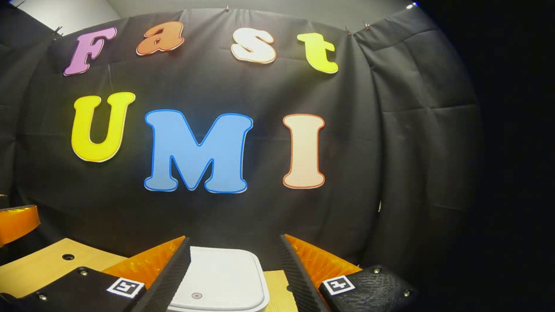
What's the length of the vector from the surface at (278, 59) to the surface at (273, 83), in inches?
5.5
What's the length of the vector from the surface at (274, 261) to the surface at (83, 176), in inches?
32.8
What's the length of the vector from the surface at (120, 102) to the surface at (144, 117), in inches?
5.0
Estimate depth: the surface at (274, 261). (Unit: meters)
0.653
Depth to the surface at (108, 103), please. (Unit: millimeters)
444
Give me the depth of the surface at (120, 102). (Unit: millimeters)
457
